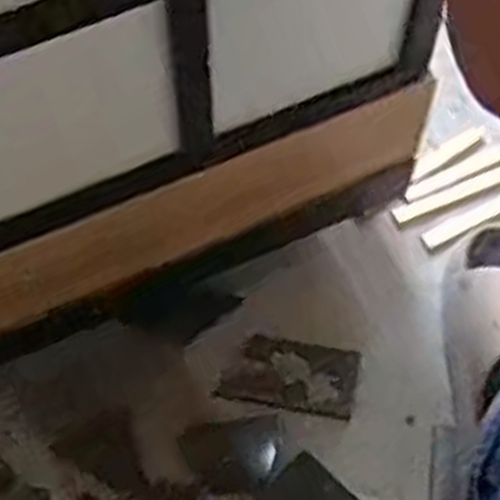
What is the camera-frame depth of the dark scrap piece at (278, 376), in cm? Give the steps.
Edges: (221, 372), (354, 396)
Physical span across the view ~ 11.2 cm
Span in the image = sqrt((354 - 221)**2 + (396 - 372)**2) = 135 px
Focal length ~ 960 px
Depth = focal length * physical span / span in the image = 960 * 11.2 / 135 = 79.6 cm
